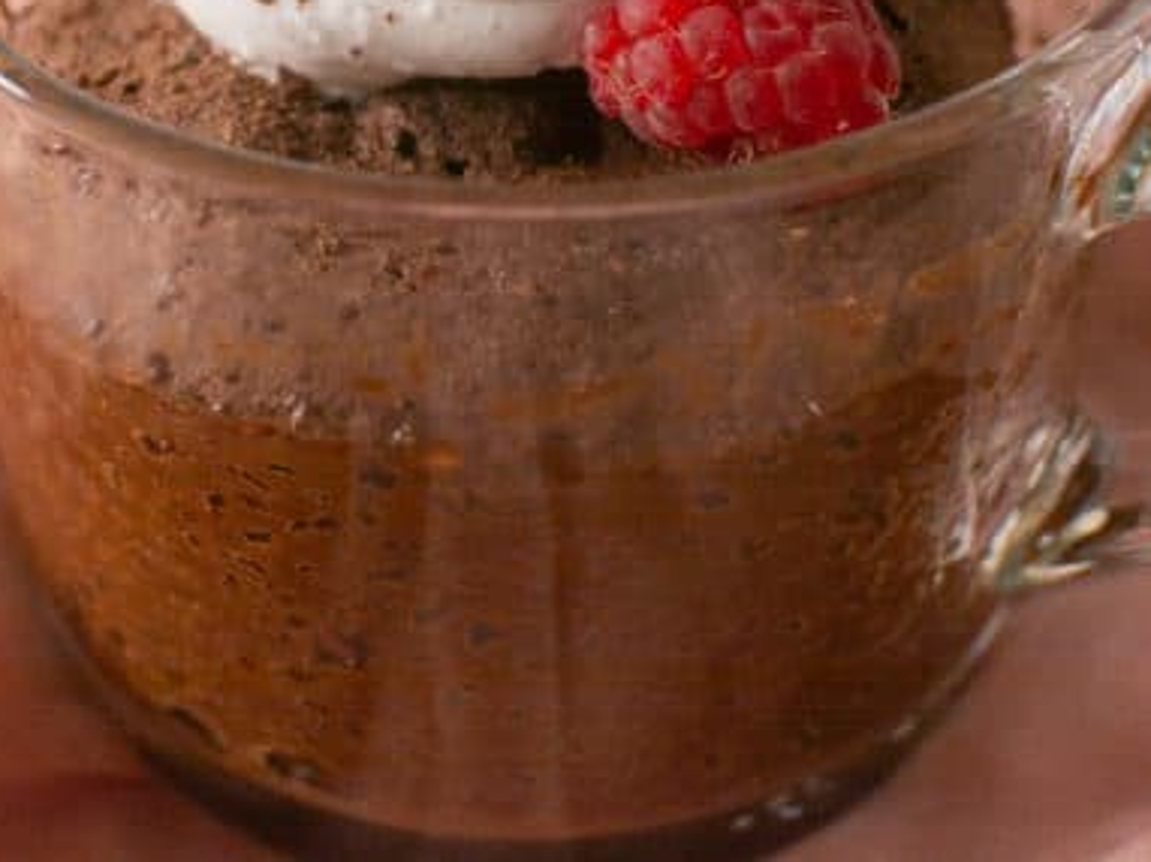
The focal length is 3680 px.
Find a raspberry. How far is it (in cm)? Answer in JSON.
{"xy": [739, 46], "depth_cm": 24.1}
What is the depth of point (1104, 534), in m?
0.27
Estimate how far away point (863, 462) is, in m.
0.25
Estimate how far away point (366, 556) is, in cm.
24.9
